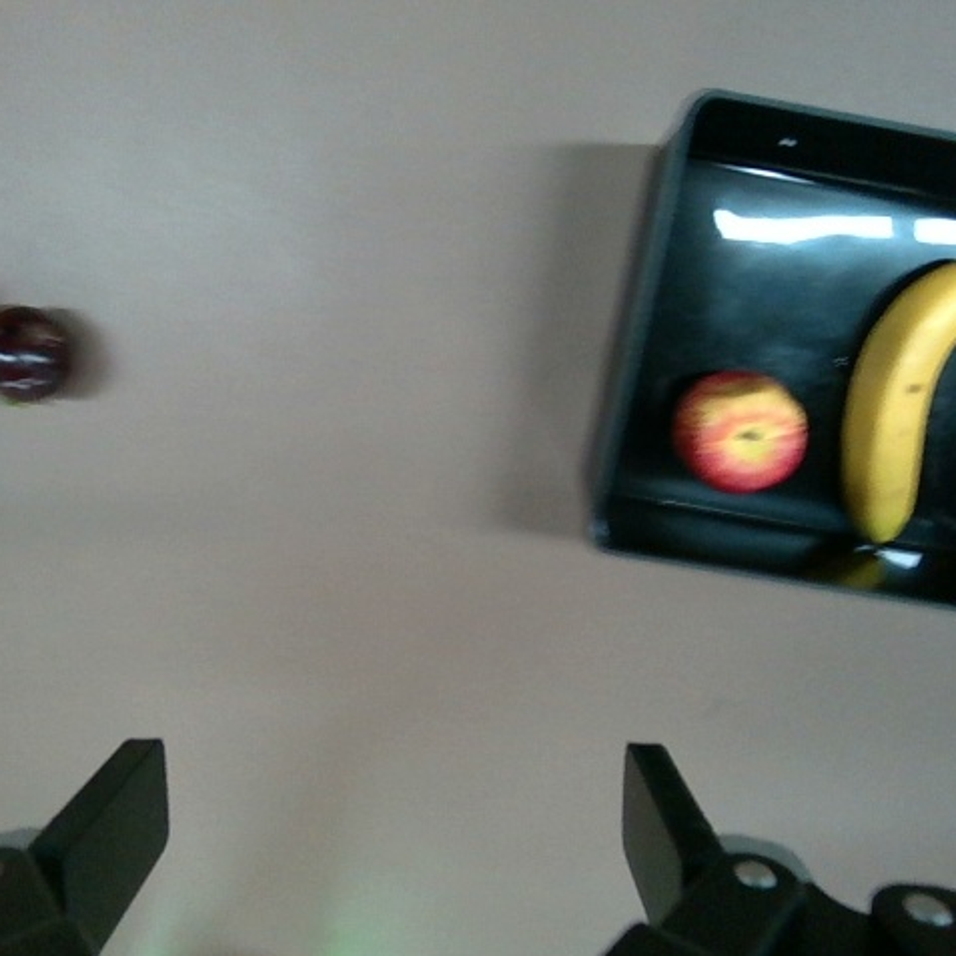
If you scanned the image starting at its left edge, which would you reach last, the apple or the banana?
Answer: the banana
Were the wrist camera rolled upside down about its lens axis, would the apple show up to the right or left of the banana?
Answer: right
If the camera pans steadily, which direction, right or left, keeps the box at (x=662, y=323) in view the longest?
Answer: right
